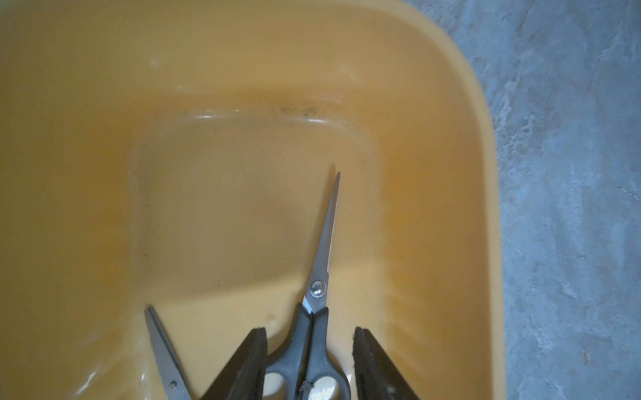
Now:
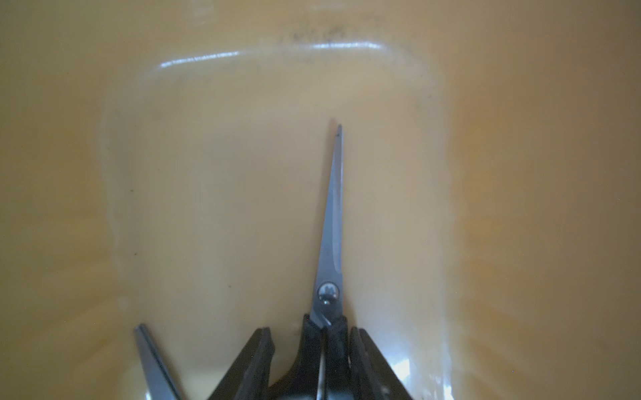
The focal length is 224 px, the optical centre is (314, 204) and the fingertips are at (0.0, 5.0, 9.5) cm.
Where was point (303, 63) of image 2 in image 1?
[287, 127]
